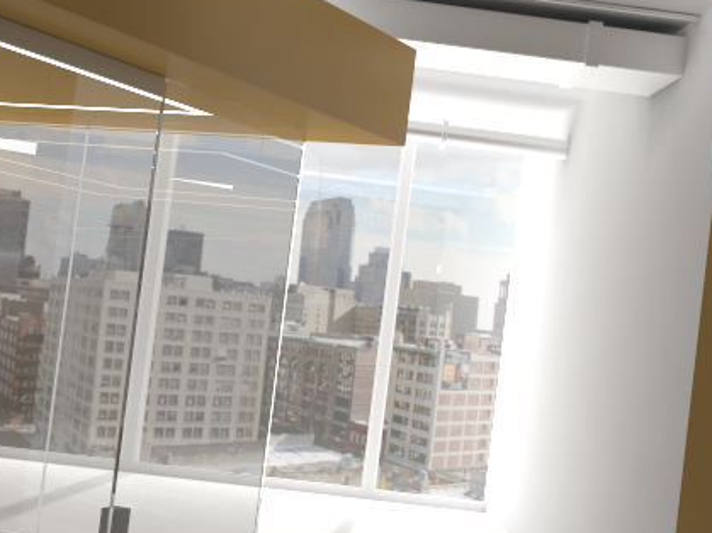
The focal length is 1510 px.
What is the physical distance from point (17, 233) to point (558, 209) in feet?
28.4

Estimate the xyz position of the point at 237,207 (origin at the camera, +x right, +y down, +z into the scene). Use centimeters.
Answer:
(-77, -38, 974)

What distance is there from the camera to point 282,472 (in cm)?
1778

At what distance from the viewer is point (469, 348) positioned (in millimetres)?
17953

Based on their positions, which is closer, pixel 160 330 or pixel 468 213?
pixel 160 330

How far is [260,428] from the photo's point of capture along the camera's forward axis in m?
10.3

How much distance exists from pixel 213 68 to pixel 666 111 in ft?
14.5

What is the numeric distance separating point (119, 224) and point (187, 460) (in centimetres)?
171

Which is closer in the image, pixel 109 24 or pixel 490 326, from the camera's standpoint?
pixel 109 24

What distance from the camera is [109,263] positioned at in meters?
8.59

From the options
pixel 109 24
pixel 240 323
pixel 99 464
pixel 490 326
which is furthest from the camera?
pixel 490 326

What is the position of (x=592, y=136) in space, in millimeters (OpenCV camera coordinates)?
(2236, -1230, 14282)

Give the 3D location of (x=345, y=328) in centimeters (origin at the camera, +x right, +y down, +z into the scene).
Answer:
(-12, 74, 1789)

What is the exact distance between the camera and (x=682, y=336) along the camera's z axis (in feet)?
33.8

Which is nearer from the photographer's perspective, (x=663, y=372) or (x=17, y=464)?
(x=17, y=464)

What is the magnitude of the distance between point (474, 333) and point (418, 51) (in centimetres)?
701

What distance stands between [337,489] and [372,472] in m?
0.47

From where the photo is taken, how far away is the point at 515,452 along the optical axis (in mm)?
16301

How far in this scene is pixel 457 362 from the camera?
17939 millimetres

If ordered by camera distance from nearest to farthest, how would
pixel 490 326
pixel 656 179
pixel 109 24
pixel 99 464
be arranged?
pixel 109 24, pixel 99 464, pixel 656 179, pixel 490 326

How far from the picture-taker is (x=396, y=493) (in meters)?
17.8

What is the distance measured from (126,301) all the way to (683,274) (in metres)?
4.00

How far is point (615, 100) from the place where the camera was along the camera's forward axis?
13.4 m
